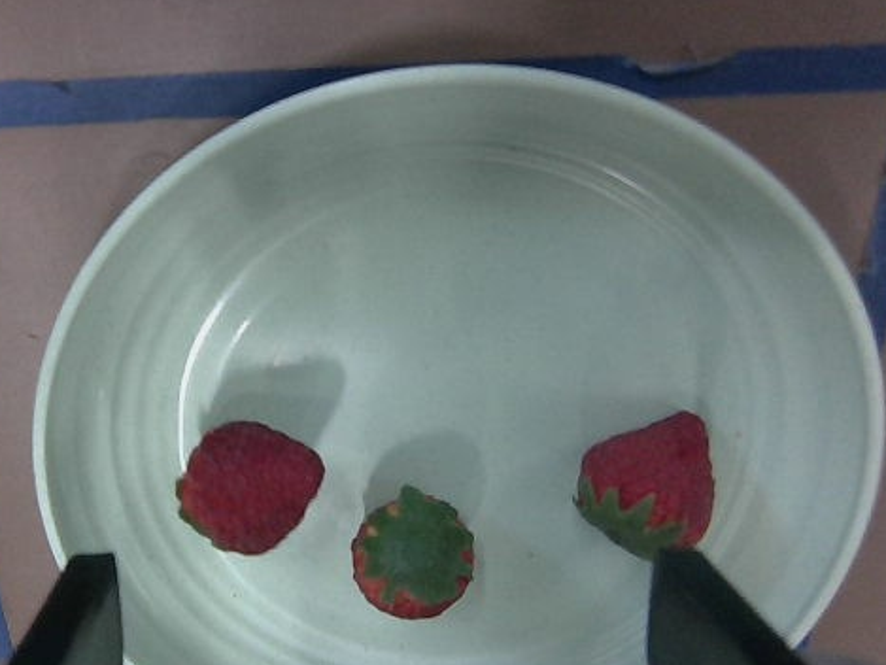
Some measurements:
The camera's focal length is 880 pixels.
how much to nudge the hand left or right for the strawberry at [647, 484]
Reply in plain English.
It's 6.1 cm right.

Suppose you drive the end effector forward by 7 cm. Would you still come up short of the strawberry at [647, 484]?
No.

